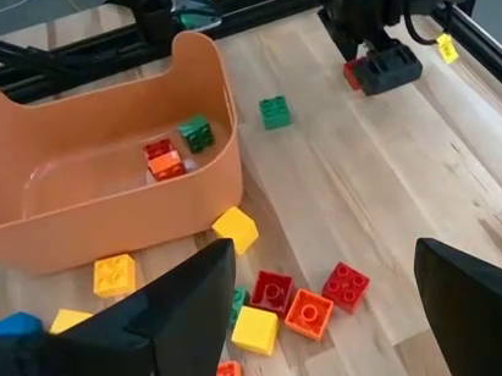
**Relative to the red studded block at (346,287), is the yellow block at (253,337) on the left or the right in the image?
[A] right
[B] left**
[B] left

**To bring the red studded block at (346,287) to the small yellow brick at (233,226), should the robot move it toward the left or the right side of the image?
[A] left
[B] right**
[A] left

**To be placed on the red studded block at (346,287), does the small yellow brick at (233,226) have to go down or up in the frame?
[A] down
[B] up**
[A] down

